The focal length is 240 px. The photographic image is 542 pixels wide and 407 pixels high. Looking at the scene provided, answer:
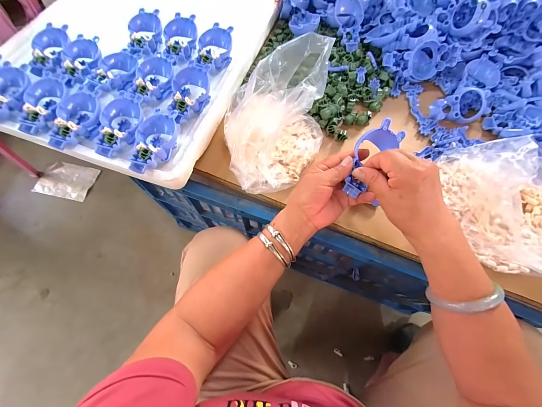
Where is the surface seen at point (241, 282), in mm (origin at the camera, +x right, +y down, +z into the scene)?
(-36, 98, 293)

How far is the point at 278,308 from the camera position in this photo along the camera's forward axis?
0.725 m

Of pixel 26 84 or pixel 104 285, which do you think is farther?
pixel 104 285

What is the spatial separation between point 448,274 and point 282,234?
182mm

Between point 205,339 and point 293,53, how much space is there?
384mm

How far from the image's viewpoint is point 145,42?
16.85 inches

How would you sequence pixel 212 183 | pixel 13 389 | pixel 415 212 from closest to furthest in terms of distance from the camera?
1. pixel 415 212
2. pixel 212 183
3. pixel 13 389

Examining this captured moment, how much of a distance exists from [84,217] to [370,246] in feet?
2.982

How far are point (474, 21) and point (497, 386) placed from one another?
1.778ft

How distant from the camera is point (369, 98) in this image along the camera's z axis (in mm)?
441

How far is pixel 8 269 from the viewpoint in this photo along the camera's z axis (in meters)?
0.749

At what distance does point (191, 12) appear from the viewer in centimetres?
44.5

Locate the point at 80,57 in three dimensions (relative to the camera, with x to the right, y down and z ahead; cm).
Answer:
(-33.2, -25.4, 41.5)

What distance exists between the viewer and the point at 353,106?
0.433 metres

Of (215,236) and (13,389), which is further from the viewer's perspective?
(13,389)

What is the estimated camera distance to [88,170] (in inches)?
35.14

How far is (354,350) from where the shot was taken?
0.673 meters

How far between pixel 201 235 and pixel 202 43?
1.116 ft

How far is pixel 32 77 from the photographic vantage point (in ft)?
1.260

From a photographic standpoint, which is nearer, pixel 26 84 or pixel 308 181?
pixel 308 181

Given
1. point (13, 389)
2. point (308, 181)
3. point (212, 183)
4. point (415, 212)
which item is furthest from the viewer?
point (13, 389)

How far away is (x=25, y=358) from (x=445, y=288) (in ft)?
3.268

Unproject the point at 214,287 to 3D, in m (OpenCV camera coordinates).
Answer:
(-0.069, 0.103, 0.291)
